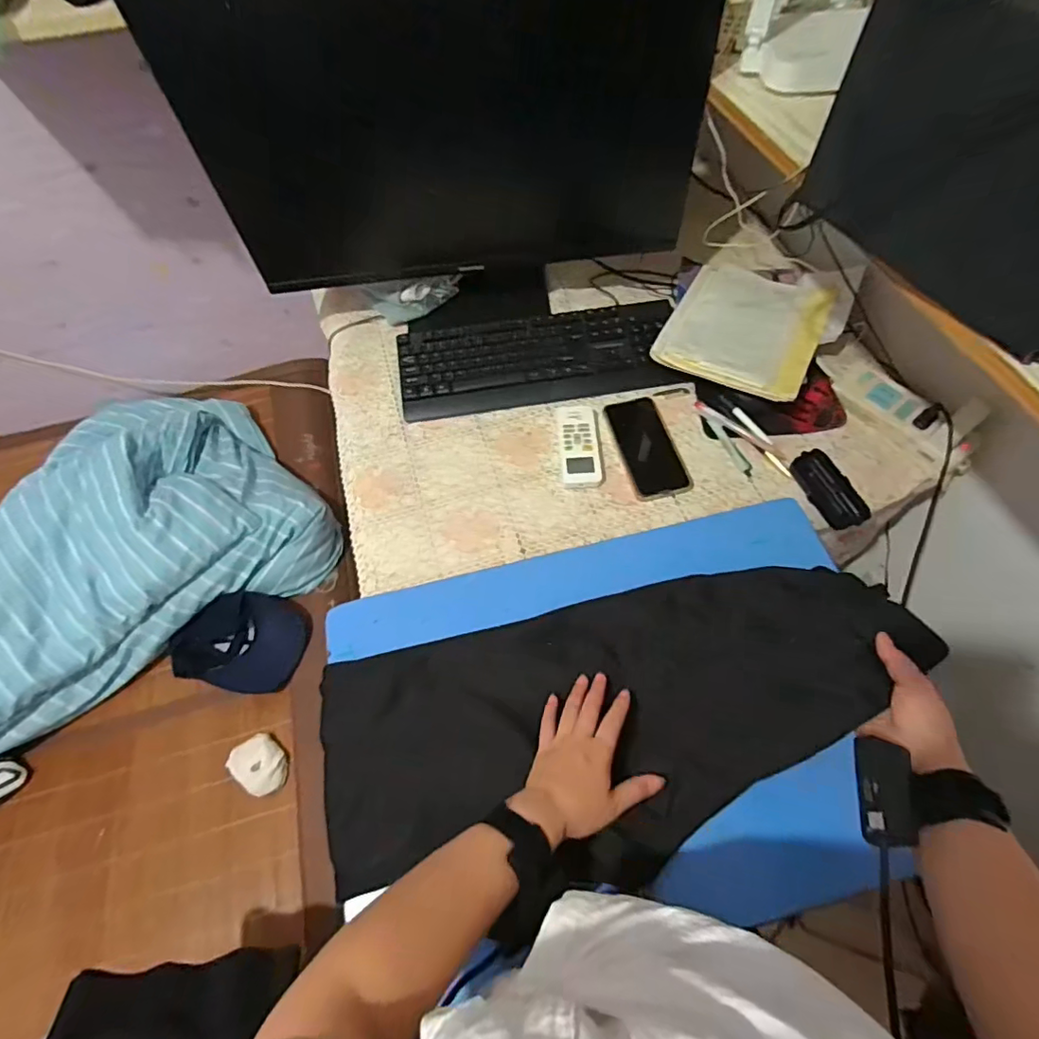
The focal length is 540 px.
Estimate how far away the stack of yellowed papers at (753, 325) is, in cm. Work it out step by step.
Opposite edges: (674, 308), (815, 354)
Real span ≈ 21.9 cm
Apparent span = √((815 - 674)² + (354 - 308)²) = 148 px
Depth = focal length · real span / apparent span = 540 · 21.9 / 148 = 79.9 cm
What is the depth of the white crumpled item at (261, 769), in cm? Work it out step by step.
Opposite edges: (242, 742), (278, 790)
Real span ≈ 9.8 cm
Apparent span = √((278 - 242)² + (790 - 742)²) = 60 px
Depth = focal length · real span / apparent span = 540 · 9.8 / 60 = 88.2 cm
